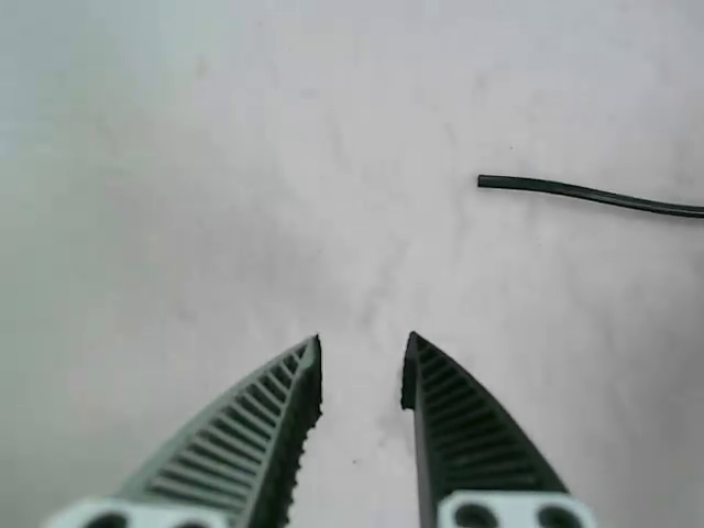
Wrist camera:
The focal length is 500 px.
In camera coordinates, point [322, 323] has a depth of 17 centimetres.
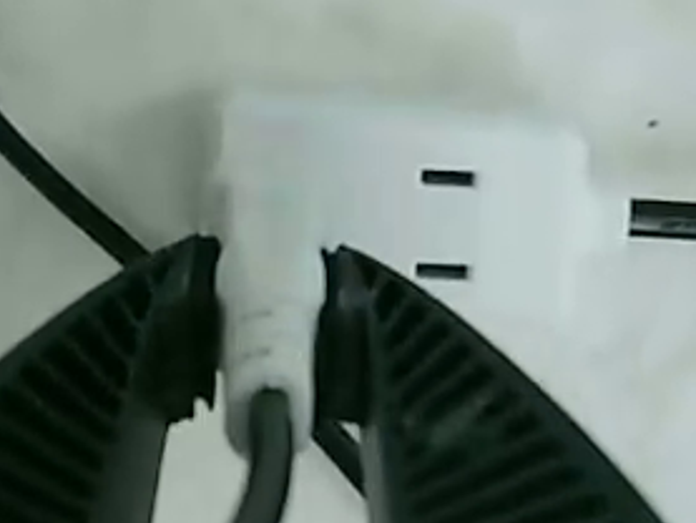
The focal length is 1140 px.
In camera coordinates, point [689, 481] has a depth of 18 centimetres.
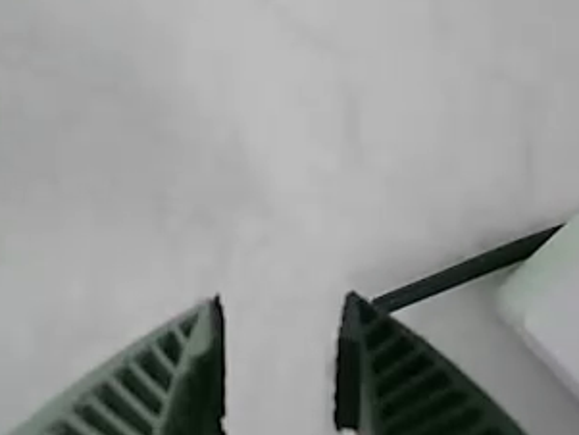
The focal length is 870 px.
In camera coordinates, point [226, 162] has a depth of 18 centimetres.
